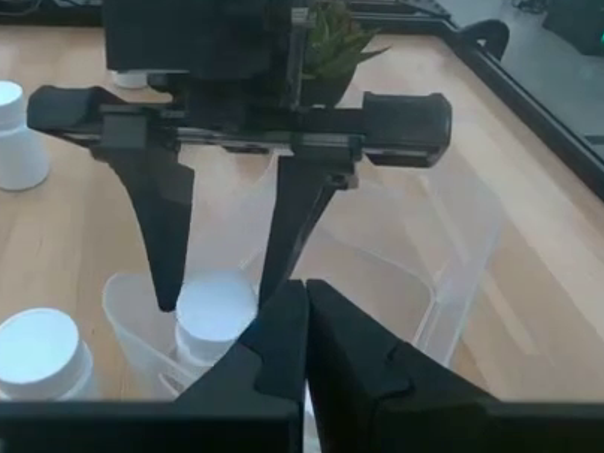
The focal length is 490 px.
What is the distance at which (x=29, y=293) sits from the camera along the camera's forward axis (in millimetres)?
283

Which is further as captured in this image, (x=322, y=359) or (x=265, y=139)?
(x=265, y=139)

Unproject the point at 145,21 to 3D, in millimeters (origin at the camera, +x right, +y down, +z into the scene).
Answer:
(-50, -66, 153)

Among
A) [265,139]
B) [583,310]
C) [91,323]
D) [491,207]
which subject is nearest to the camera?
[265,139]

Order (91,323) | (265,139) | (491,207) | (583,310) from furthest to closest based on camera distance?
(491,207) → (583,310) → (91,323) → (265,139)

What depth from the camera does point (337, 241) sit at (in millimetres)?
358

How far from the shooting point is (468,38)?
63.8 cm

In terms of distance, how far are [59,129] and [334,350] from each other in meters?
0.183

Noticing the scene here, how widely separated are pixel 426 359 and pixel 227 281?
0.159 meters

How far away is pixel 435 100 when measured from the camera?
18.9 cm

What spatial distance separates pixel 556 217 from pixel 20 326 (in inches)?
15.69

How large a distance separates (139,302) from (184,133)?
122 mm

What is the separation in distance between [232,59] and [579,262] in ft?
1.083

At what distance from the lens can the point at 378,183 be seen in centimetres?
41.8

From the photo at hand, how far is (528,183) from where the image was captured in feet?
1.470

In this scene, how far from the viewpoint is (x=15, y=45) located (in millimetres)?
506

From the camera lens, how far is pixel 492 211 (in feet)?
1.351

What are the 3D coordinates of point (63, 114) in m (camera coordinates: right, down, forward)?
(-0.106, -0.050, 0.208)

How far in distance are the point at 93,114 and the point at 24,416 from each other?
0.665ft

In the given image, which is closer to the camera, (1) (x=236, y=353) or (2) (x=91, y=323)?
(1) (x=236, y=353)

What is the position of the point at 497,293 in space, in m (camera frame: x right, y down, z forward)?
(0.133, 0.046, 0.344)

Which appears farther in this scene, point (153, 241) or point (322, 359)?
point (153, 241)

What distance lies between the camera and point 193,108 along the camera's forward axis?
206 millimetres
